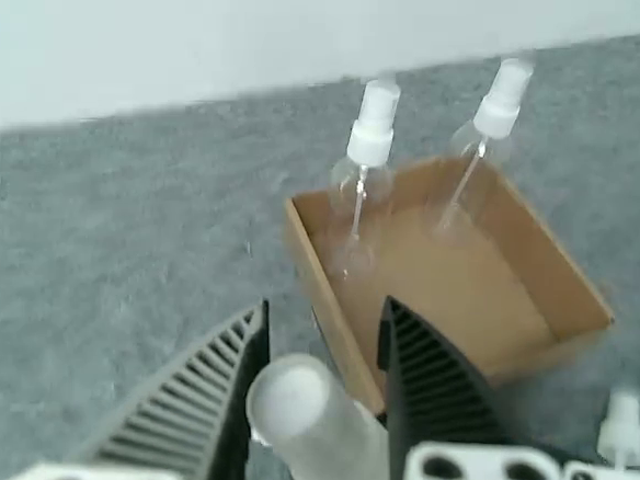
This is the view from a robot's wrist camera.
Operator: Checking: how far is the spot at pixel column 252, row 47 from my camera right now in cm?
Robot: 50.2
Operator: Is the spot at pixel column 427, row 290 nearer to the camera than the spot at pixel column 73, row 478, or the other way round?
Robot: spot at pixel column 73, row 478
Operator: Between the spot at pixel column 629, row 172 and the spot at pixel column 73, row 478, what's the distance in cm?
Robot: 53.5
Operator: Roughly how far is the spot at pixel column 76, row 132 from the spot at pixel column 566, row 100 in the actual scene in cm?
Robot: 50.4
